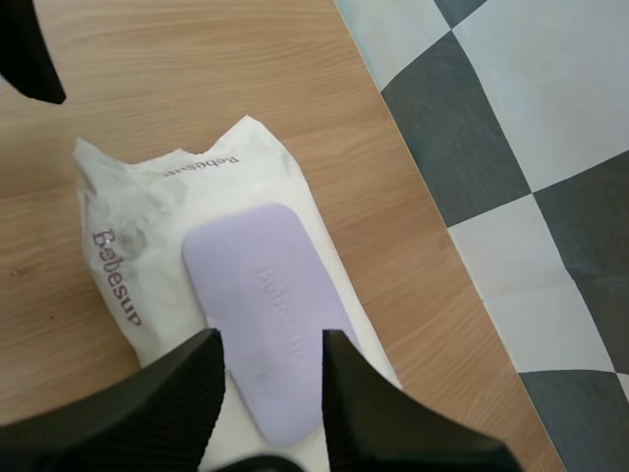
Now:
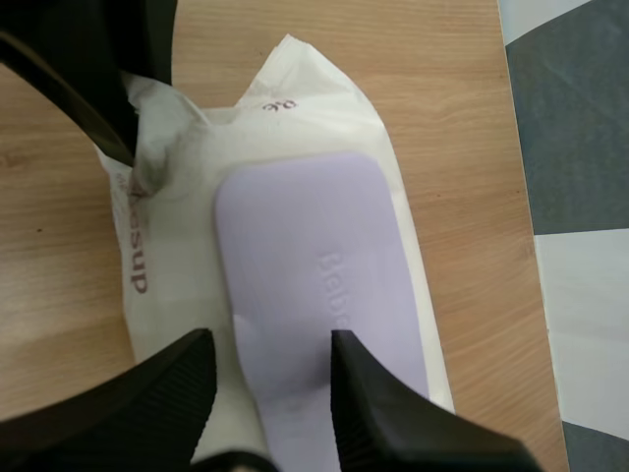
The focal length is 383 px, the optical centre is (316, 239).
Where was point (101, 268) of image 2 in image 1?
[104, 335]
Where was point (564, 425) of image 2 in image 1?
[521, 375]
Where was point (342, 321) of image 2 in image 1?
[287, 316]
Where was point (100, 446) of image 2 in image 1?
on the gripper
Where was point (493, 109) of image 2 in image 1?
[384, 140]
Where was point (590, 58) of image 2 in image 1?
[438, 89]
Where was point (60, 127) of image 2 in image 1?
[52, 238]
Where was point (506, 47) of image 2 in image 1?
[381, 93]
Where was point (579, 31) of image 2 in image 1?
[425, 72]
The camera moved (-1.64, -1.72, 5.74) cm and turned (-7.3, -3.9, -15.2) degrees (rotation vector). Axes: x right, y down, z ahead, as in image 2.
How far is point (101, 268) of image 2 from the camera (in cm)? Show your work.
Match in image 1: (104, 335)
Lens distortion: small
Without the rotation = (104, 335) rotated by (7.3, 3.9, 15.2) degrees = (129, 230)
Disparity in y = 230 - 268 = -38 px
Pixels from centre = 230 - 239 = -9 px
Depth = (focal length × move down - pixels from centre × move ahead) / disparity = (383 × (-1.72) - (-9) × 5.74) / (-38) = (-658.76 - (-51.66)) / (-38) = -607.1 / (-38) = 16.0 cm
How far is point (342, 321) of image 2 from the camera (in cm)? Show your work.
Match in image 1: (287, 316)
Lens distortion: small
Without the rotation = (287, 316) rotated by (7.3, 3.9, 15.2) degrees = (301, 260)
Disparity in y = 260 - 321 = -61 px
Pixels from centre = 260 - 239 = 21 px
Depth = (focal length × move down - pixels from centre × move ahead) / disparity = (383 × (-1.72) - 21 × 5.74) / (-61) = (-658.76 - 120.54) / (-61) = -779.3 / (-61) = 12.8 cm
